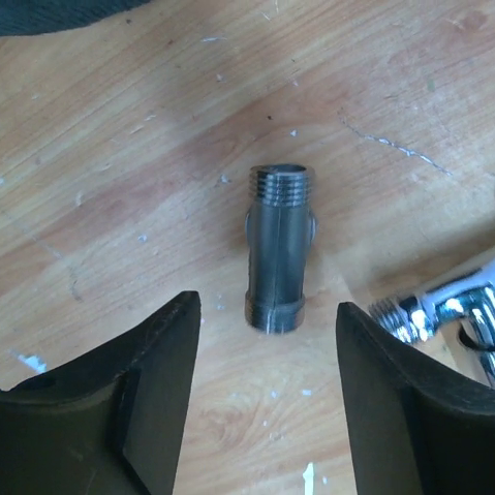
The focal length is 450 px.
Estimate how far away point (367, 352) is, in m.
0.102
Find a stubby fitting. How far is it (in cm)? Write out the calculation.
Location: (281, 221)
Opposite edges: (250, 249), (309, 249)
Size in pixels = 309 - 250 = 59 px
Actual size ≈ 1.8 cm
Distance from the camera = focal length * actual size / size in pixels = 450 * 1.8 / 59 = 13.7 cm
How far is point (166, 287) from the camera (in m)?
0.176
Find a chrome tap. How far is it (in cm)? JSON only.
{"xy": [472, 297], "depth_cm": 14.5}
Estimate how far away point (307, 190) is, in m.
0.131
